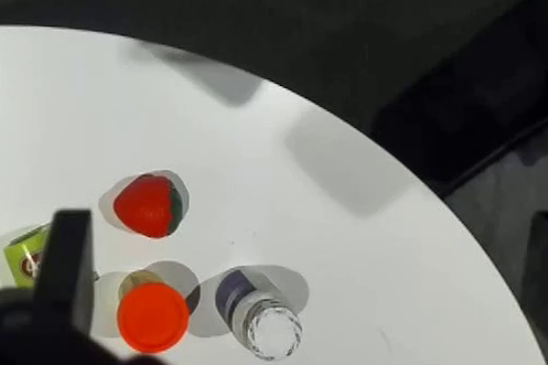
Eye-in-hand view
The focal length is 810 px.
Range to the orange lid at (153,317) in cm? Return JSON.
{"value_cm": 56.5}
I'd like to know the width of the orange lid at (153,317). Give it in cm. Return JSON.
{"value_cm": 4.9}
